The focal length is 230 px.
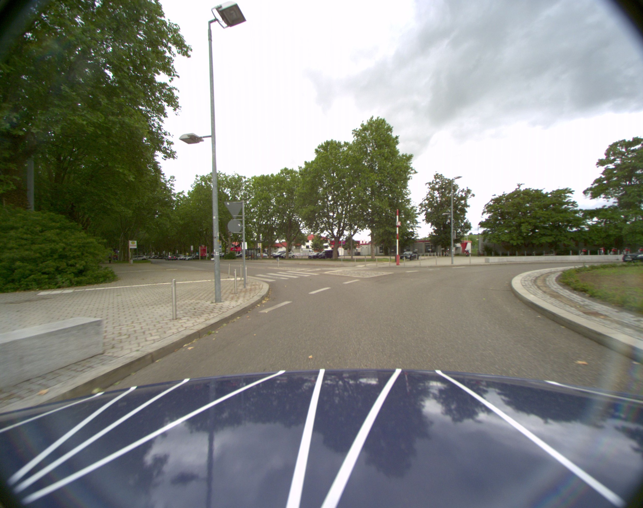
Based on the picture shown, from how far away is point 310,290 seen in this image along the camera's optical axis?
10351mm

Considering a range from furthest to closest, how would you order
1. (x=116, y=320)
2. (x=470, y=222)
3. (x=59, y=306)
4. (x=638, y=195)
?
1. (x=470, y=222)
2. (x=638, y=195)
3. (x=59, y=306)
4. (x=116, y=320)

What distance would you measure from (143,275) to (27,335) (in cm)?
1398

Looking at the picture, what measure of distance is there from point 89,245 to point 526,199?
4854 cm

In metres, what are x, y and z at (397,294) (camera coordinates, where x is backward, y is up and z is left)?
(-9.00, -1.52, -2.99)

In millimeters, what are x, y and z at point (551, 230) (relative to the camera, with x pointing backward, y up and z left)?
(-33043, 3835, -33405)

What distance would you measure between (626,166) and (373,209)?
3176cm

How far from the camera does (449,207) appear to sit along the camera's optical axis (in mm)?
41105

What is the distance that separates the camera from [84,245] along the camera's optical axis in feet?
40.5

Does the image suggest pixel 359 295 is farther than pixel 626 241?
No

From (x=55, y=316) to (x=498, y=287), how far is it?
15181mm

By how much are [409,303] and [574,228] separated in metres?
41.6

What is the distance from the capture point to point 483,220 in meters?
40.9

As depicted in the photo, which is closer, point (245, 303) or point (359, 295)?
point (245, 303)

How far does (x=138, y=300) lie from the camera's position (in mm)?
8062

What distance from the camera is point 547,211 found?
32531 millimetres

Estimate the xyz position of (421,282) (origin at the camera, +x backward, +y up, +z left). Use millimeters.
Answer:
(-11805, -1380, -5173)

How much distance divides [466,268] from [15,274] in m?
28.0

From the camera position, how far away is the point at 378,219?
34990mm

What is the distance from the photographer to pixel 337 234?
129 ft

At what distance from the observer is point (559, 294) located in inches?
291

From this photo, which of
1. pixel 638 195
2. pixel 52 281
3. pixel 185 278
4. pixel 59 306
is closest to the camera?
pixel 59 306

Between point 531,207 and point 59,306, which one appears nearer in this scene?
point 59,306
